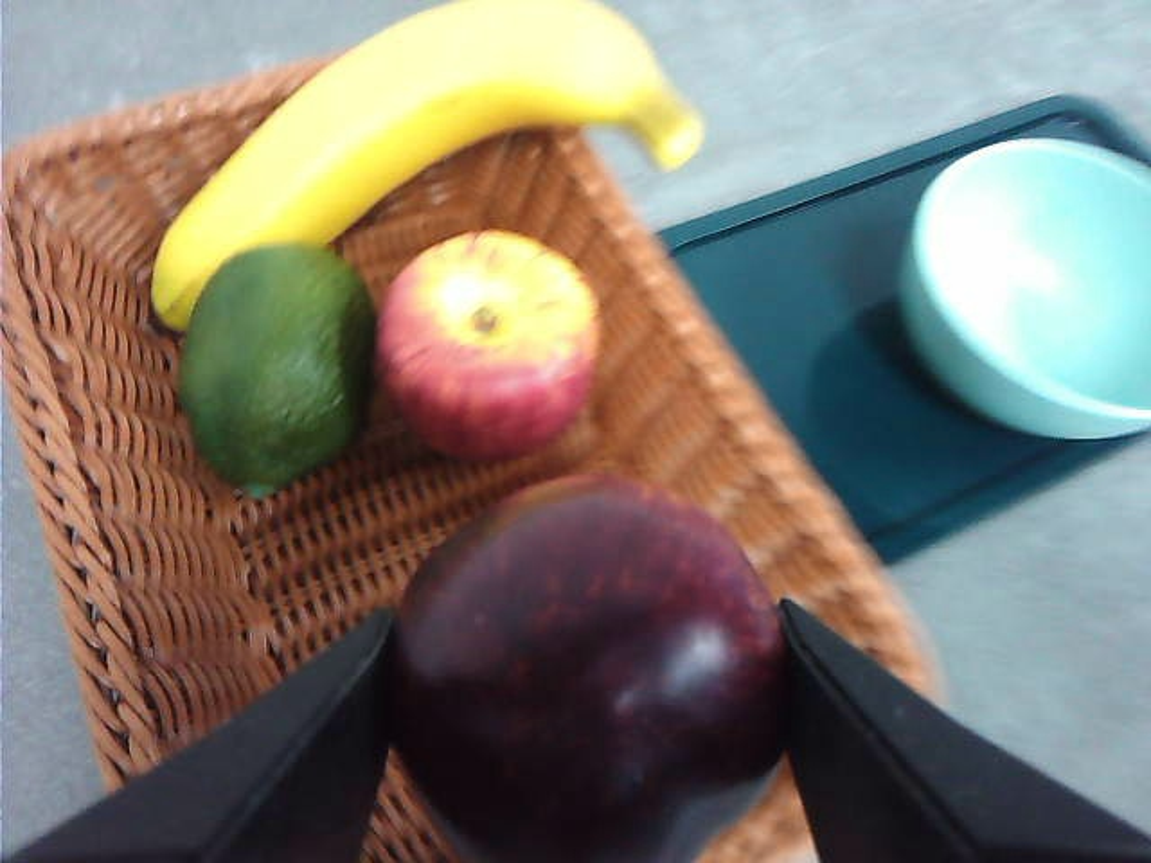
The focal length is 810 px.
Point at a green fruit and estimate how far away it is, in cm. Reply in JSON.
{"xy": [276, 365], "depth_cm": 24.2}
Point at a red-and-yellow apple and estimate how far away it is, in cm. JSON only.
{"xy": [490, 344], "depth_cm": 23.9}
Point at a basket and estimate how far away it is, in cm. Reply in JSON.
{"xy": [90, 542], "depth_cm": 21.6}
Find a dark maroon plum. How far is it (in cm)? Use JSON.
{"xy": [588, 664], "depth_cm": 9.8}
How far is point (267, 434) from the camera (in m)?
0.242
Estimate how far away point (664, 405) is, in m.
0.269
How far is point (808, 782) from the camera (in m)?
0.109
